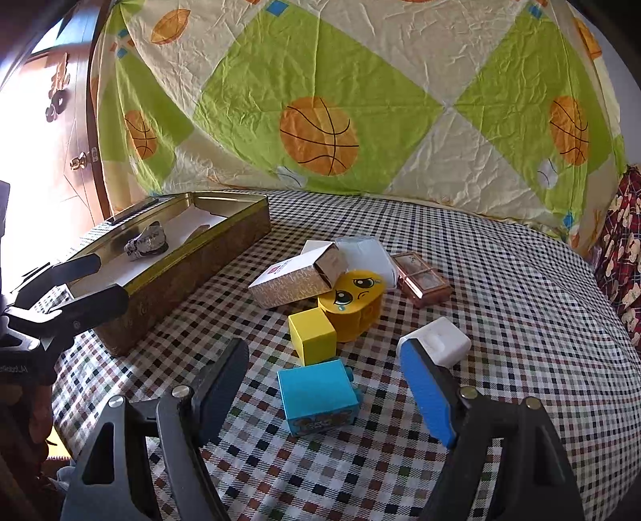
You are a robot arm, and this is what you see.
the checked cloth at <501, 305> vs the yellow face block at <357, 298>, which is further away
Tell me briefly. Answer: The checked cloth is further.
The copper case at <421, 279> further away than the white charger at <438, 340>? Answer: Yes.
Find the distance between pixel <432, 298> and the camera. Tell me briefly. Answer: 21.6 cm, roughly.
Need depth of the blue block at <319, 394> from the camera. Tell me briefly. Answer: Around 11.8 cm.
